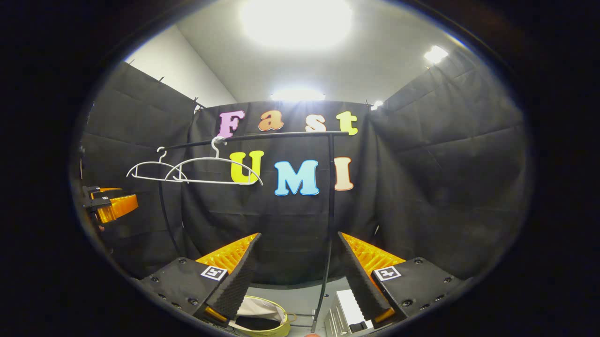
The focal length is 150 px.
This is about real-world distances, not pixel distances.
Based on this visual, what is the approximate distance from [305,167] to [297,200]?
11.22 inches

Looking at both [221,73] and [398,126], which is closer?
[398,126]

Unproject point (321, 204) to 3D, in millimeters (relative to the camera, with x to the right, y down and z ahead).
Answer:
(146, 272, 1071)

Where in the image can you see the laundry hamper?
(260, 316)

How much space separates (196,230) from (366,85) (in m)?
3.555

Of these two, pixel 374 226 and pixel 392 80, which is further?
pixel 392 80

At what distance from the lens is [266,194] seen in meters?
1.078

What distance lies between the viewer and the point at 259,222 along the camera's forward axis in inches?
40.24

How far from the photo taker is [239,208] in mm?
1041

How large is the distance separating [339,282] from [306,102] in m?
2.010

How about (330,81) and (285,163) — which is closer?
(285,163)

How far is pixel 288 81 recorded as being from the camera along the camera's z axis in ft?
7.770

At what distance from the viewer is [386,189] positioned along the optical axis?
935 mm

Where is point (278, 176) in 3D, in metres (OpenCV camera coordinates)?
(-0.174, 0.039, 1.119)

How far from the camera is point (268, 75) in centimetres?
216.8

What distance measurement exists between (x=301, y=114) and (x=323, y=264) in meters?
1.479

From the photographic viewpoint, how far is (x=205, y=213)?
39.35 inches

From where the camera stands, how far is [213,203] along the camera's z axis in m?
1.027
